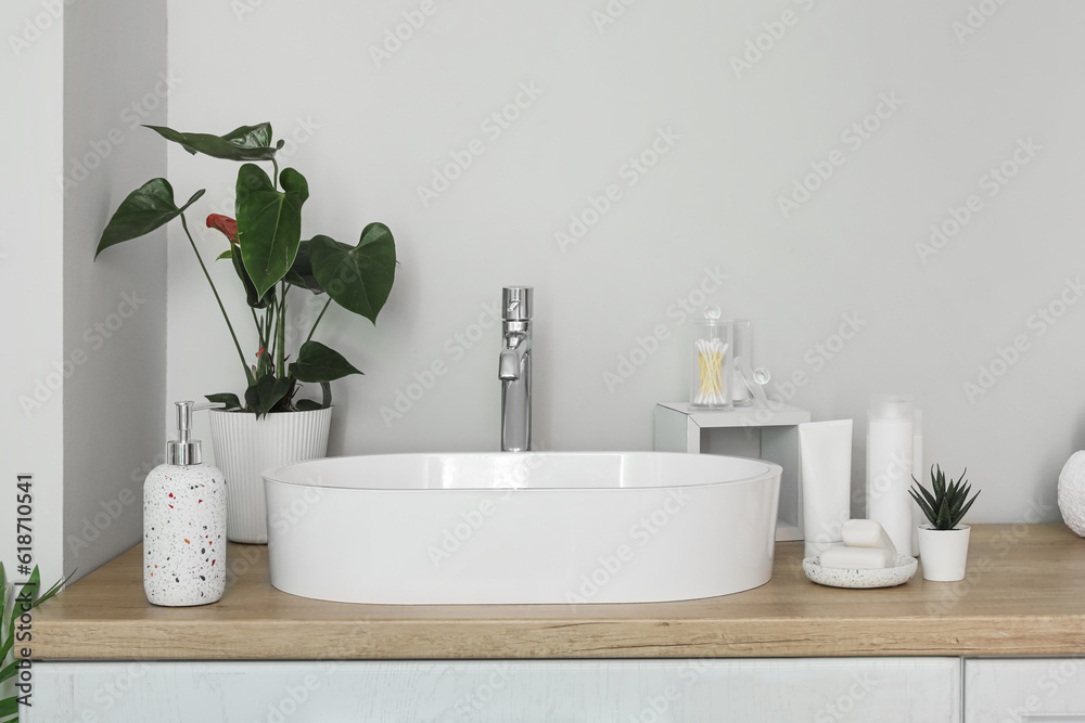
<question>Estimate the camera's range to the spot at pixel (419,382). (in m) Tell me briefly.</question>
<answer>1.58 metres, roughly.</answer>
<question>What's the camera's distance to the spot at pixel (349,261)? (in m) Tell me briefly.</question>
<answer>1.41 metres.</answer>
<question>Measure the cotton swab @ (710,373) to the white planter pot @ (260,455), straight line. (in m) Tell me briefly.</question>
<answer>I get 0.51 metres.</answer>
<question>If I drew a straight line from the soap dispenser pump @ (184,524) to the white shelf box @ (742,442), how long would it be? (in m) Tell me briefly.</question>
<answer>Looks like 0.68 metres.</answer>
